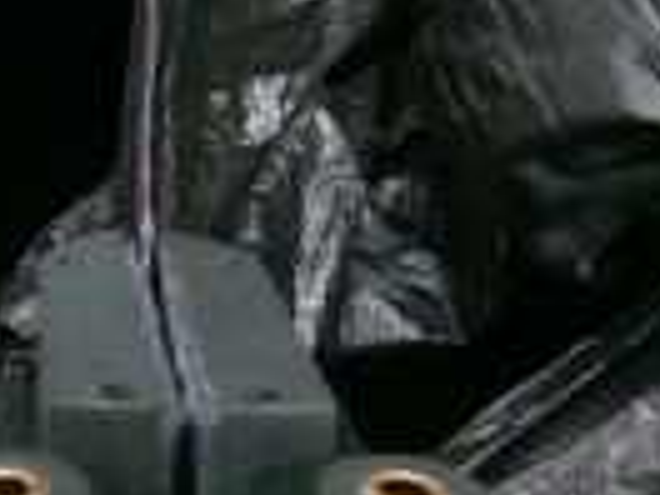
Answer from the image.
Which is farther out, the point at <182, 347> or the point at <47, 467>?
the point at <182, 347>

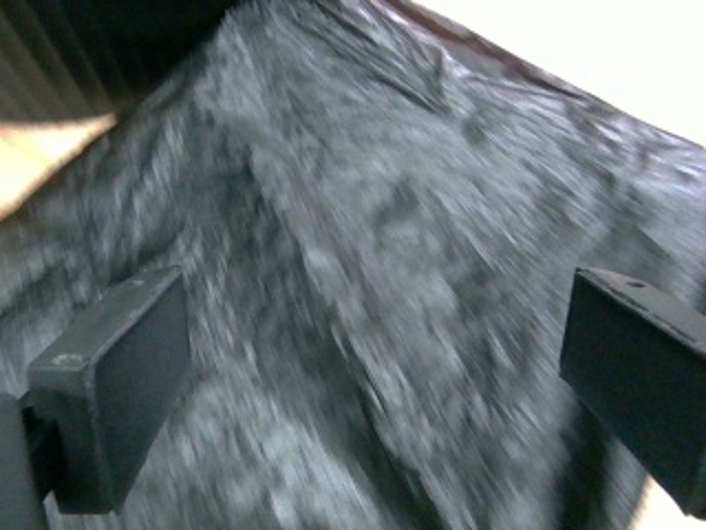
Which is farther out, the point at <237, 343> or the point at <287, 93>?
the point at <287, 93>

